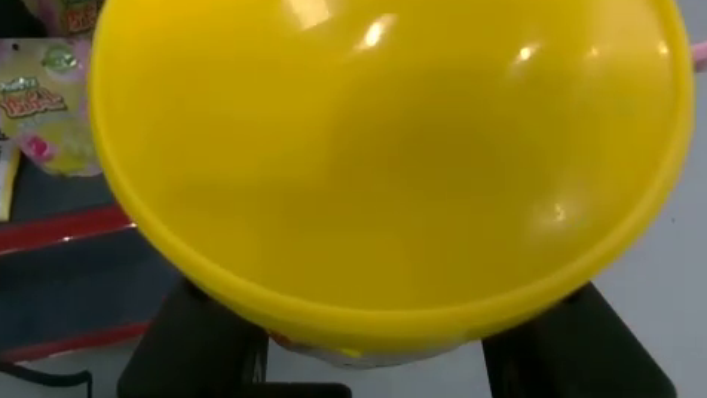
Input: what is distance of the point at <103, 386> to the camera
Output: Roughly 100.6 cm.
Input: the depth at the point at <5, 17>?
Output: Roughly 66.7 cm.
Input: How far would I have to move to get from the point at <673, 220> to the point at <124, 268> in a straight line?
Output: Roughly 130.1 cm.
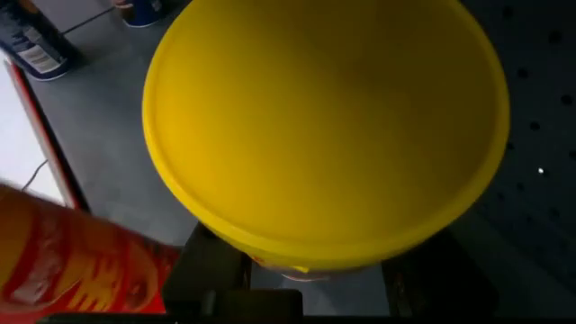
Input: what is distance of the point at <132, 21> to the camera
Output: Roughly 41.8 cm.
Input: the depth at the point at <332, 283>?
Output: Roughly 25.6 cm.
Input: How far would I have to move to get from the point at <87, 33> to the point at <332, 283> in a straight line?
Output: Roughly 48.3 cm.
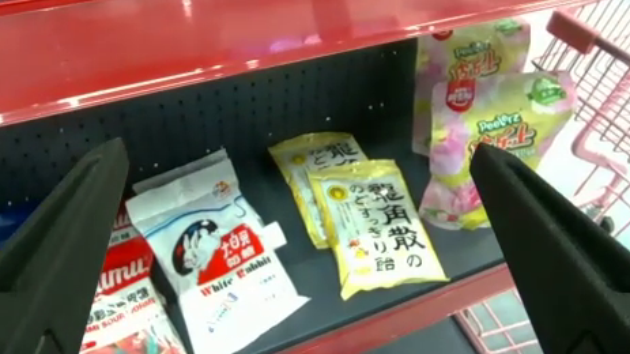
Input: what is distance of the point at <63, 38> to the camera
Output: Roughly 14.9 cm.
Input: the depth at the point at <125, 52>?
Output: Roughly 15.9 cm.
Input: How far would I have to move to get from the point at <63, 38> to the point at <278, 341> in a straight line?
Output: Roughly 40.7 cm.
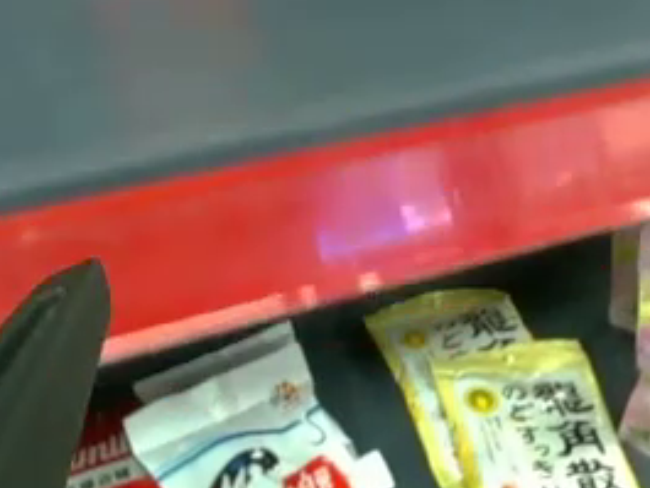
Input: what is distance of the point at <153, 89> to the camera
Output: Roughly 23.0 cm.
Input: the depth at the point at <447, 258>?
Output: Roughly 22.4 cm.
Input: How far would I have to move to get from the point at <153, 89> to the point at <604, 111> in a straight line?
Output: Roughly 12.6 cm.
